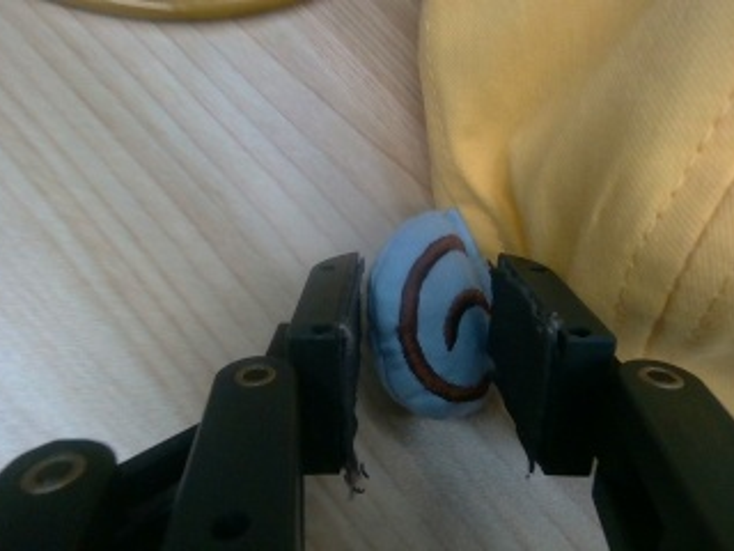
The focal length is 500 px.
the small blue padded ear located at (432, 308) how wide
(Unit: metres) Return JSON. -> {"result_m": 0.023}
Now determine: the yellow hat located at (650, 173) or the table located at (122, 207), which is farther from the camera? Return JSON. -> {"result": "table"}
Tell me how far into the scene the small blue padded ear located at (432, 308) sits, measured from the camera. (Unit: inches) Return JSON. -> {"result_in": 3.6}
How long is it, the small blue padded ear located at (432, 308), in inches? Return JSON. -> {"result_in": 1.7}
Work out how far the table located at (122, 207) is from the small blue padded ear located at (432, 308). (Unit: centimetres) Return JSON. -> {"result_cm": 7.4}
